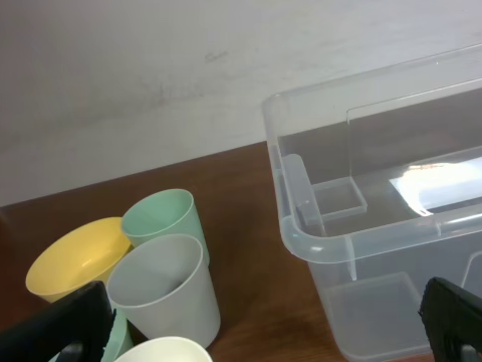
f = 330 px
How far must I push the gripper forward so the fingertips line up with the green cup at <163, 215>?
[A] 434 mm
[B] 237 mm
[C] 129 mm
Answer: [B] 237 mm
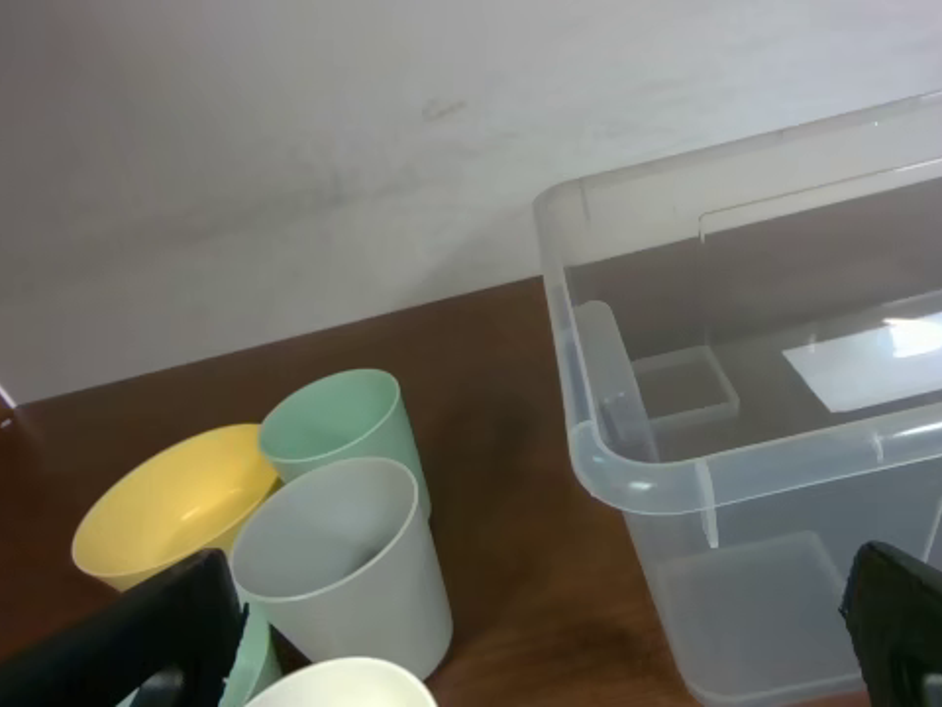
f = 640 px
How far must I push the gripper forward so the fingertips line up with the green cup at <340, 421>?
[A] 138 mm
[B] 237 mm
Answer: [B] 237 mm
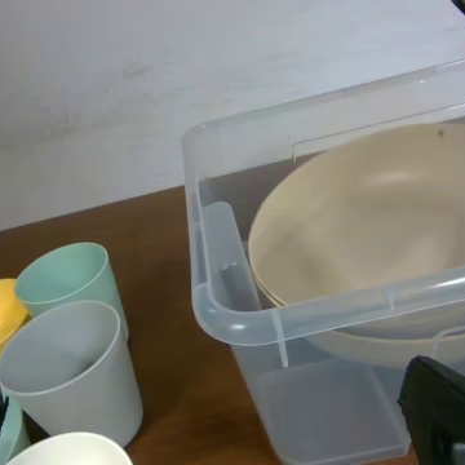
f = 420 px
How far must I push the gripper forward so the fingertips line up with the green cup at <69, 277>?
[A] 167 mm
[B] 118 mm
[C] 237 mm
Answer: [C] 237 mm
